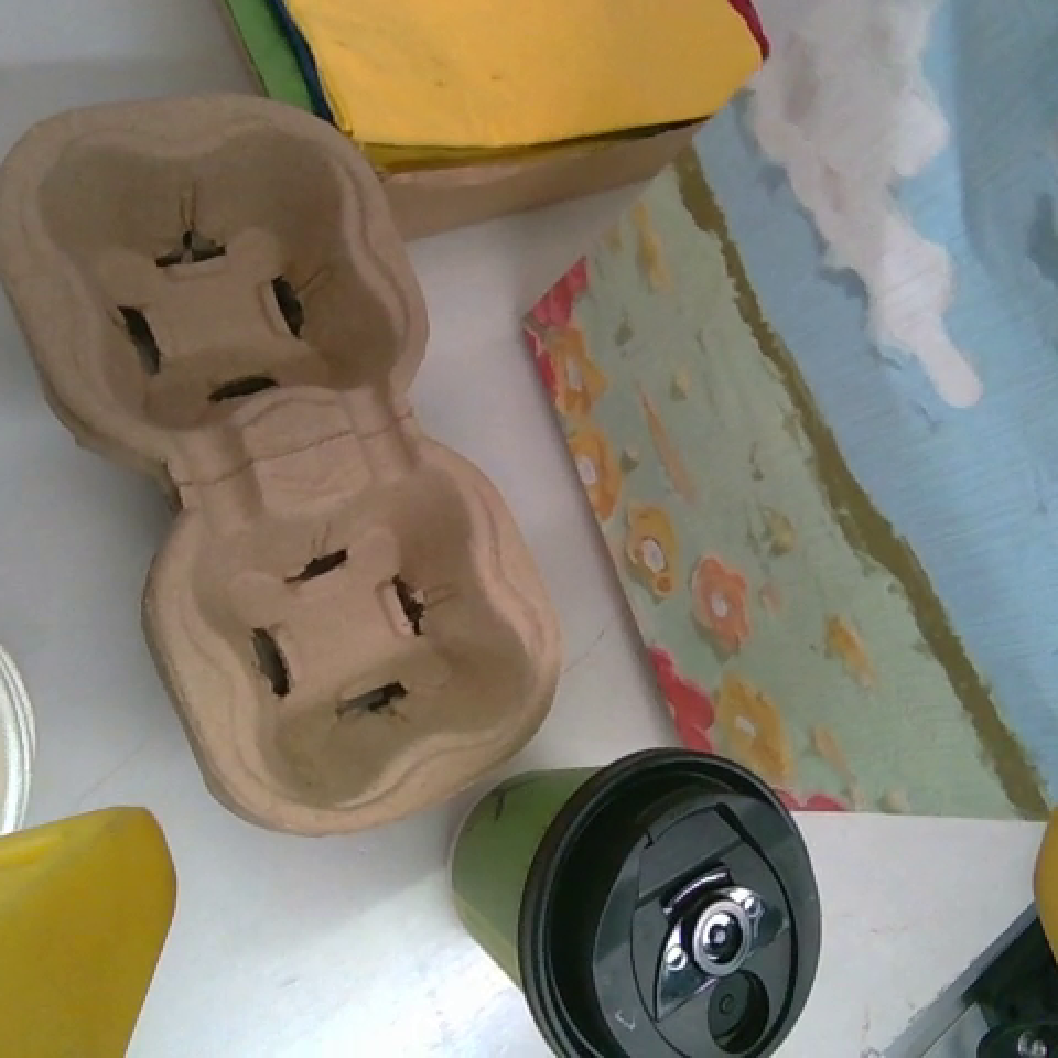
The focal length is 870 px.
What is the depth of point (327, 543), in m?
0.272
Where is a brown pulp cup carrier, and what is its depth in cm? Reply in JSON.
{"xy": [212, 285], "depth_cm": 27.9}
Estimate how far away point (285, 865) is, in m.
0.284
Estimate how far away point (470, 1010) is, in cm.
30.4
